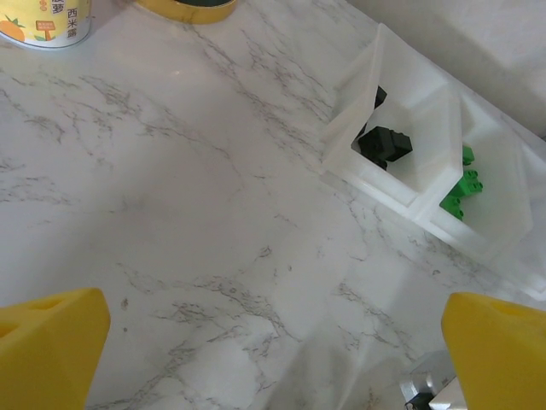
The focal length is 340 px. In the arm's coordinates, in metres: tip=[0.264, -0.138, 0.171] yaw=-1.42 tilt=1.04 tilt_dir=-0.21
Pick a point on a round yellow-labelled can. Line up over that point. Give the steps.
Round yellow-labelled can: pixel (35, 23)
Going straight down, the gripper lands at: (152, 332)
Error right in the image ≈ -0.117 m
Error up in the image ≈ 0.198 m
Image right, in the arm's axes = (cos(yaw), sin(yaw)) = (cos(-1.42), sin(-1.42)) = (0.150, -0.989)
Image up, in the arm's axes = (-sin(yaw), cos(yaw)) = (0.989, 0.150)
Move = error right × image right + error up × image up = -0.117 × (0.150, -0.989) + 0.198 × (0.989, 0.150) = (0.178, 0.145) m
Goal = tip + move = (0.264, -0.138) + (0.178, 0.145) = (0.442, 0.007) m
Length of the move = √(0.178² + 0.145²) = 0.230 m
Lined up to begin with (within 0.02 m)? 0.230 ≥ 0.02, so no
